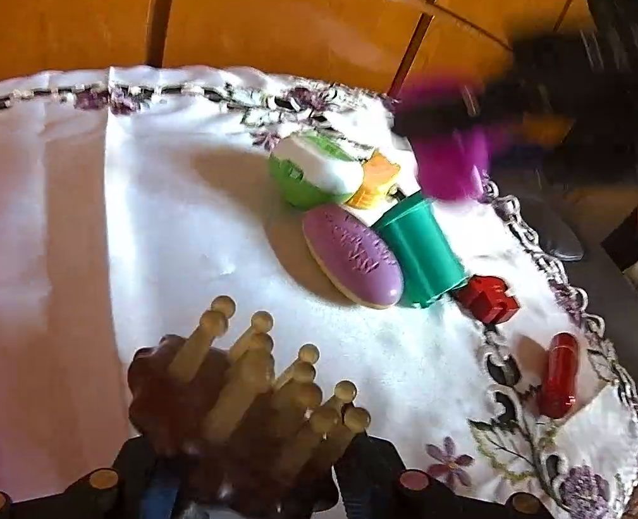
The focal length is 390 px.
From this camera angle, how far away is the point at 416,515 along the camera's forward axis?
6.3cm

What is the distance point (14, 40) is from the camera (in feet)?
0.91

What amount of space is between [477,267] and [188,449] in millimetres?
263

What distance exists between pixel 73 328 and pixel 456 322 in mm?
211

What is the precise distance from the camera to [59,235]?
167 mm

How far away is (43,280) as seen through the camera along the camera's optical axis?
14.6 centimetres

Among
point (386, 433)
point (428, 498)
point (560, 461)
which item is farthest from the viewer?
point (560, 461)

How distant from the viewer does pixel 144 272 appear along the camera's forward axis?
0.567 ft

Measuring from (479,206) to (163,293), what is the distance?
1.060ft

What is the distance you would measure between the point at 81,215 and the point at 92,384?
0.10 metres

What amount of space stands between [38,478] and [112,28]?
1.455 ft

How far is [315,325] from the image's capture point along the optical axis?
0.19 metres

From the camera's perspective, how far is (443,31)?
551mm

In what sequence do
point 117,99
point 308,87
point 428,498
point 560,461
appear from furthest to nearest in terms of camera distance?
point 308,87
point 117,99
point 560,461
point 428,498

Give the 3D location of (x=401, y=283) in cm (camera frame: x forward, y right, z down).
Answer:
(20.8, 4.5, 1.3)

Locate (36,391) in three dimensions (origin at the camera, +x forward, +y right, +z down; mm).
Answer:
(112, -106, 48)

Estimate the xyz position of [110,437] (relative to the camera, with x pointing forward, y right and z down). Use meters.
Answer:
(0.114, -0.073, 0.063)

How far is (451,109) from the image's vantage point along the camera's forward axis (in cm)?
13.2

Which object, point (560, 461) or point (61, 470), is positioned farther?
point (560, 461)

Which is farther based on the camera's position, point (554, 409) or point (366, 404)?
point (554, 409)

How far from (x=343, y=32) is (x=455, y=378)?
0.48 m

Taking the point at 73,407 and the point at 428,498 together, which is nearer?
the point at 428,498

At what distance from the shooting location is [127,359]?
0.454 ft
